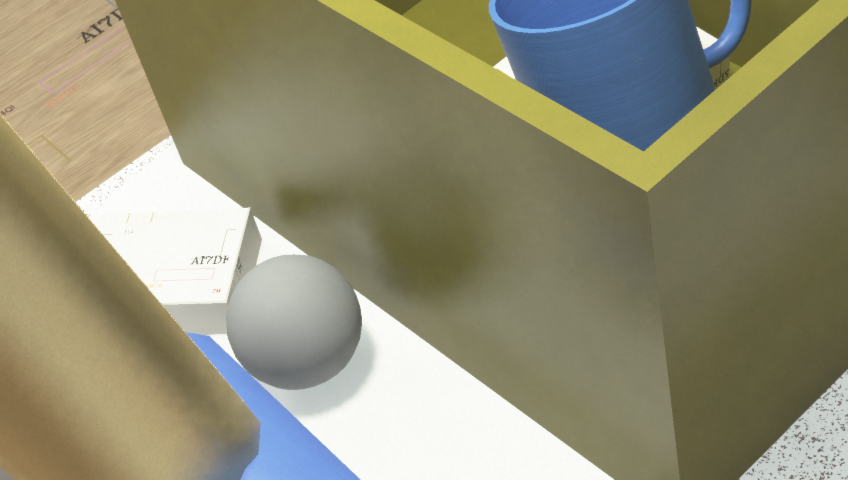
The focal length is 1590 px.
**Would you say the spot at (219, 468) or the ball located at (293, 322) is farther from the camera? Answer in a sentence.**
The ball located at (293, 322), it's more distant.

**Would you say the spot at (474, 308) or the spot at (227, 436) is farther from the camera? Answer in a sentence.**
The spot at (474, 308), it's more distant.

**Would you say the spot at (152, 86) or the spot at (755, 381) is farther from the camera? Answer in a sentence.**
The spot at (152, 86), it's more distant.

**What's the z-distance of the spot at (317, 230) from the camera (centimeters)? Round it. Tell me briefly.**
Close to 82 centimetres.

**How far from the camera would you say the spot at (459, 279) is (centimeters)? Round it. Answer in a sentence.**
It's about 72 centimetres away.

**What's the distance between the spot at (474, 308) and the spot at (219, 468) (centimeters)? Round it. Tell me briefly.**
Somewhere around 19 centimetres.

